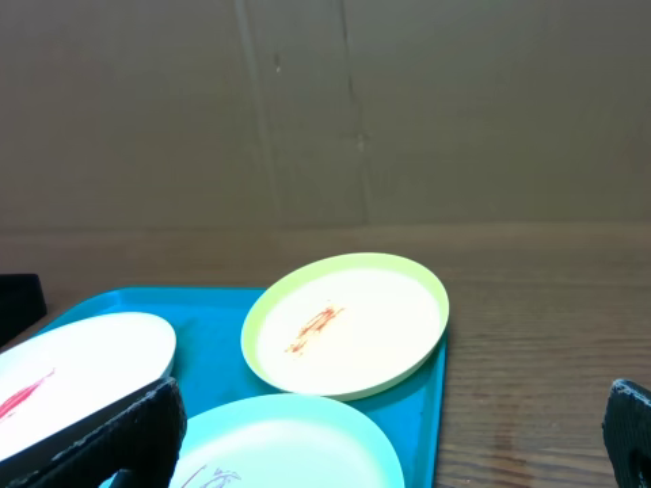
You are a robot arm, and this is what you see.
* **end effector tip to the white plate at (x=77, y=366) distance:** 43.2 centimetres
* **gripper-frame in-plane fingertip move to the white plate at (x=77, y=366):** 29.3 centimetres to the left, 20.1 centimetres down
